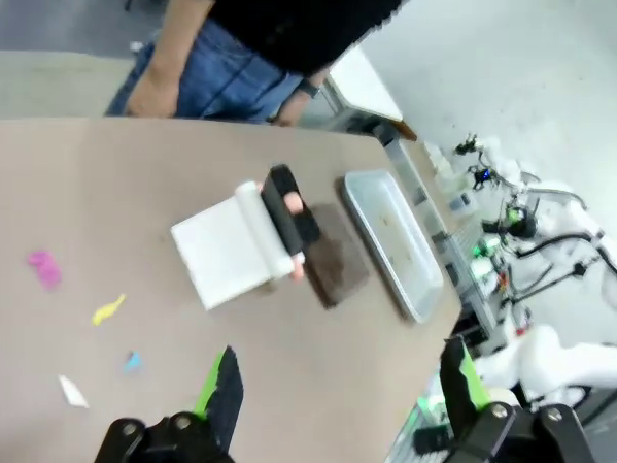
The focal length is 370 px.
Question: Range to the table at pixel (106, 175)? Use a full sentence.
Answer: The table at pixel (106, 175) lies at roughly 0.377 m from the camera.

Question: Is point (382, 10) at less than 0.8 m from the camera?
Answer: yes

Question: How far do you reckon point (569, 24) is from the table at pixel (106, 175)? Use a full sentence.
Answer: The distance separating point (569, 24) and the table at pixel (106, 175) is roughly 4.234 m.

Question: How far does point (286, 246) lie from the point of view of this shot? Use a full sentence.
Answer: Seen from the camera, point (286, 246) lies at a depth of 0.400 m.

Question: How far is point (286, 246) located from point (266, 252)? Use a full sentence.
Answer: A string stretched from point (286, 246) to point (266, 252) would measure 0.023 m.

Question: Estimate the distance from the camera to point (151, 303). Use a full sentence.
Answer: The camera depth at point (151, 303) is 0.358 m.

